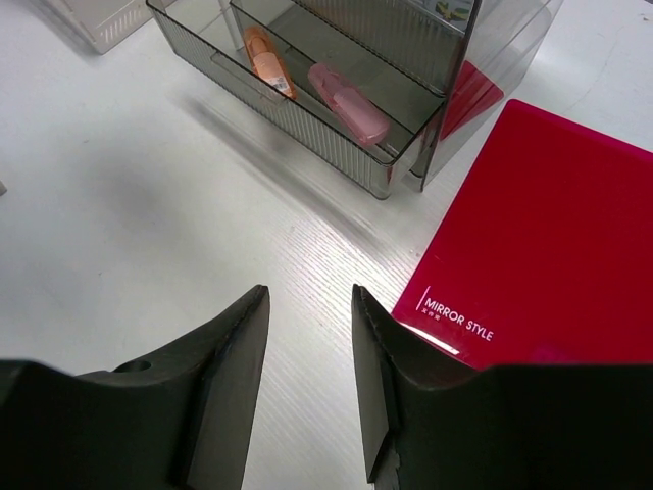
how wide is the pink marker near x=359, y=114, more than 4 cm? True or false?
False.

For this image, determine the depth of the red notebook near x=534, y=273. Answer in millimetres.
309 mm.

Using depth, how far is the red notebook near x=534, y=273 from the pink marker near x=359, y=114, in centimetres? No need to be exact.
18 cm.

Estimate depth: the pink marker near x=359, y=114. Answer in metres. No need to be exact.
0.30 m.

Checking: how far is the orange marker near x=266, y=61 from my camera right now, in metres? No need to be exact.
0.32 m.

